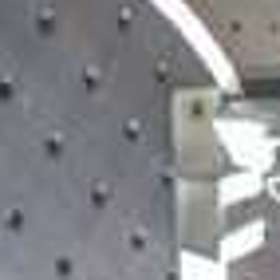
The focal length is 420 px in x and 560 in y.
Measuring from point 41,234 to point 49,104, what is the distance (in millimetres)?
35

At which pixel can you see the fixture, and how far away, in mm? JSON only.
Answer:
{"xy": [195, 179], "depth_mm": 171}

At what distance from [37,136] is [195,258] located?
8.6 centimetres

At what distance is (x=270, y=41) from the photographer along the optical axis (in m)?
0.222

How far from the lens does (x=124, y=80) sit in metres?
0.166

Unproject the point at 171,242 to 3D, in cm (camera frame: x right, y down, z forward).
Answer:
(1.4, 3.4, 18.2)

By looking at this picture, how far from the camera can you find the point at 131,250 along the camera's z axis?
0.558 feet

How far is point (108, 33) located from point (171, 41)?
3.2 centimetres

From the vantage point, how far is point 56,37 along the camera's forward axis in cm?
14.9

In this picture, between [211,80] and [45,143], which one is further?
[211,80]

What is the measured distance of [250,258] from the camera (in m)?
0.215

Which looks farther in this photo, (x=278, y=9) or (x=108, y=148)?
(x=278, y=9)

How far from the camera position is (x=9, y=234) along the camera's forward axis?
0.140m

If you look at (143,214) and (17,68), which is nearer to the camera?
(17,68)

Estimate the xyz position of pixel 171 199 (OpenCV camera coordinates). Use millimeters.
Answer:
(14, 19, 181)

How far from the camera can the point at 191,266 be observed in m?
0.187

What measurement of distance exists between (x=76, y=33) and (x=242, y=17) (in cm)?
9.5

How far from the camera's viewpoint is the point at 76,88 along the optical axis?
15.4 centimetres
